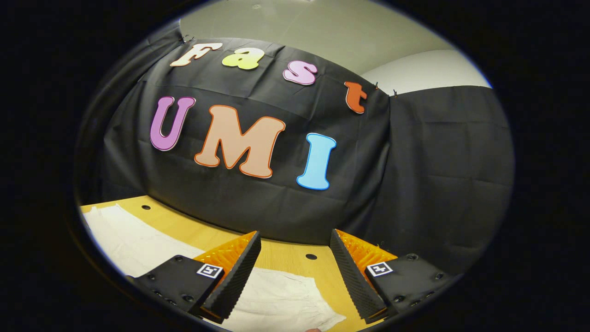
The estimated depth of the table at [286, 253] from the camera is 579 millimetres.
The estimated depth of the black cloth wall at [415, 184] from the camera is 703 millimetres.
The estimated depth of the spot at [256, 220] from the camera is 641 millimetres.
The estimated depth of the spot at [297, 109] from the camera is 660 millimetres.
The estimated depth of the spot at [408, 154] from the camera is 794 millimetres.
The estimated depth of the spot at [327, 162] from the camera is 733 millimetres.
Measured from the camera, the spot at [230, 269] is 75 millimetres away.
